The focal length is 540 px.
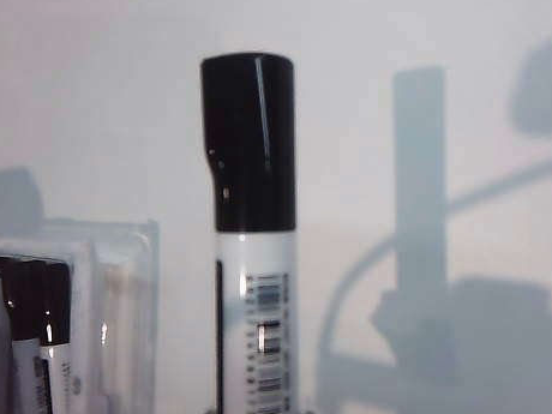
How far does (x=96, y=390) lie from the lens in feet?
0.727

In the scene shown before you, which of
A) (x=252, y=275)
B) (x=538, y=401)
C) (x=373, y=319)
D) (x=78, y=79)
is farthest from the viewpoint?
(x=78, y=79)

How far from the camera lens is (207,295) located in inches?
8.06

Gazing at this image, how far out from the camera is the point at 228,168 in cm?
8.9

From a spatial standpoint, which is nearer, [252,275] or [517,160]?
[252,275]

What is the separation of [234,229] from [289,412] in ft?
0.100

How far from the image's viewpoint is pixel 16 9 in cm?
26.1

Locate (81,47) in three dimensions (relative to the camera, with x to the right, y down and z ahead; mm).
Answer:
(-83, -68, 240)

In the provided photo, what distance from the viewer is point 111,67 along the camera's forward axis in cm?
23.1

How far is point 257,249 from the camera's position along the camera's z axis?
0.087 metres

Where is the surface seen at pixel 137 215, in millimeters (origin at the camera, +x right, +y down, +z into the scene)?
(-55, 3, 222)

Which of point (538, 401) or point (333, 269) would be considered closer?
point (538, 401)

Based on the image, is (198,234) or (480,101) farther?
(198,234)

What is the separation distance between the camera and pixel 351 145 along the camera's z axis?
177 mm

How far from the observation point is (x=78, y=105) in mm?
240

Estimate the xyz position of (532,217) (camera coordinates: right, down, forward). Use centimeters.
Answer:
(7.2, 0.3, 14.9)

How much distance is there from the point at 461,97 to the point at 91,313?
0.159 meters

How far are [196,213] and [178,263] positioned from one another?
0.021 meters

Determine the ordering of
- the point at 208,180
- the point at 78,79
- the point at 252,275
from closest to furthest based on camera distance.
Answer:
the point at 252,275
the point at 208,180
the point at 78,79

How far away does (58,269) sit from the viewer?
0.220 metres

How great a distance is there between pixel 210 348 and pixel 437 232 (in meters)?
0.095

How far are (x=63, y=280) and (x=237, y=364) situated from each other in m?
0.153

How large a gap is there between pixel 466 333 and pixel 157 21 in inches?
6.39
